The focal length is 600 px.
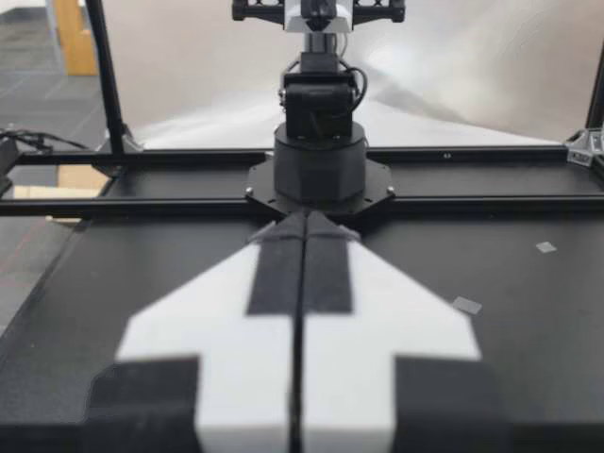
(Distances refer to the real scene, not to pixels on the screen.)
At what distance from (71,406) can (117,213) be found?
1.115ft

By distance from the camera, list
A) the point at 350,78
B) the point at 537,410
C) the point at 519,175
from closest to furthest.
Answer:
the point at 537,410 → the point at 350,78 → the point at 519,175

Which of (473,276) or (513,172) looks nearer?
(473,276)

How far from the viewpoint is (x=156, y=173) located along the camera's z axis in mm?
927

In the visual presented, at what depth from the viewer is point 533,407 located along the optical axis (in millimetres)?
489

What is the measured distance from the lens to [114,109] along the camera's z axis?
0.944 metres

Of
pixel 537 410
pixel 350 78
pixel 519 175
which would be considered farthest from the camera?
pixel 519 175

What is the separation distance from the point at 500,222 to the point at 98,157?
603 mm

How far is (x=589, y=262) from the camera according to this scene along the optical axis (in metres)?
0.674

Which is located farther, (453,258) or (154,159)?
(154,159)

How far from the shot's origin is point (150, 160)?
946 millimetres

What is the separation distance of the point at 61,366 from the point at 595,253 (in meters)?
0.584

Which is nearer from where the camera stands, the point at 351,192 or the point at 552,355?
the point at 552,355

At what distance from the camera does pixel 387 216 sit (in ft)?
2.574

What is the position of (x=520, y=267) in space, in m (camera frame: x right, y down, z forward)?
(0.247, 0.036, 0.670)

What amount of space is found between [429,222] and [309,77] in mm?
248

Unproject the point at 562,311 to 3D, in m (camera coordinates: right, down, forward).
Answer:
(0.261, 0.076, 0.597)

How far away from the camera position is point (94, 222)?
0.785 metres

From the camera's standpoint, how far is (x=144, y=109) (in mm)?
1020

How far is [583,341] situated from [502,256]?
15.6cm

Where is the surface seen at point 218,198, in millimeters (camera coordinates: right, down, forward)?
(-105, -48, 787)

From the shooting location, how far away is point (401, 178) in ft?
2.920

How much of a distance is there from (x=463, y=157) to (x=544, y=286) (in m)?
0.353
